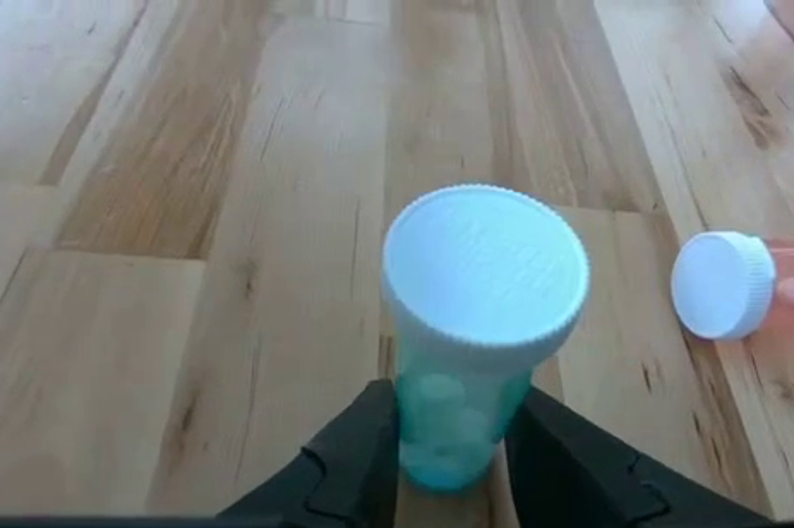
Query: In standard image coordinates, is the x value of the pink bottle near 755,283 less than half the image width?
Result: no
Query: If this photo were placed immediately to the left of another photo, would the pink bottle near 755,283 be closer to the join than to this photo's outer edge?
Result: yes
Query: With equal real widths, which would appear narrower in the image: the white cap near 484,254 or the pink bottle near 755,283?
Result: the pink bottle
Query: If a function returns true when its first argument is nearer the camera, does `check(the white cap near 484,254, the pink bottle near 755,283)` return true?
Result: yes
